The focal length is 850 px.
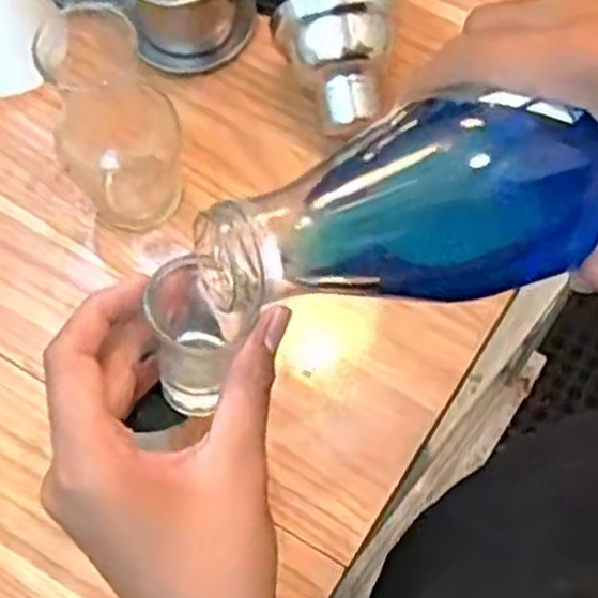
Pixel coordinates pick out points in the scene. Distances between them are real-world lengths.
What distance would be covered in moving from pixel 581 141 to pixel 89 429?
0.213m

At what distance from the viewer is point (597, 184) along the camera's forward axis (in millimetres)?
342

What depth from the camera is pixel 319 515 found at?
481 mm

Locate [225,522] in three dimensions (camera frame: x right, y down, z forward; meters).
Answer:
(-0.028, 0.084, 0.312)

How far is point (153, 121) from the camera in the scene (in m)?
0.536

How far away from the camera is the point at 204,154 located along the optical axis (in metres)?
0.595

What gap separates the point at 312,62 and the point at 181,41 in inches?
4.36

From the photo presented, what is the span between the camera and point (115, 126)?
1.738 feet

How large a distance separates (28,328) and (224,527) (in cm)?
27.7

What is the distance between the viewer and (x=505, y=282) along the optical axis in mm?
353

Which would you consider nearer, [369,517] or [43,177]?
[369,517]

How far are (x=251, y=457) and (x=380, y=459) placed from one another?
182 millimetres

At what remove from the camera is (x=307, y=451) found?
499 millimetres

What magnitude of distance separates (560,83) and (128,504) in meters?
0.217

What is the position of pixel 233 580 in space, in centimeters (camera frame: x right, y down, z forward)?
(-2.5, 10.6, 30.9)

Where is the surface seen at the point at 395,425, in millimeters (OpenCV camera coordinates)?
(57, 76, 502)

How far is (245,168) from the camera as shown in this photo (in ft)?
1.934

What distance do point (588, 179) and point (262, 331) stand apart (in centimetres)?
13.9

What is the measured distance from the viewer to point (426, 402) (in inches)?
20.10
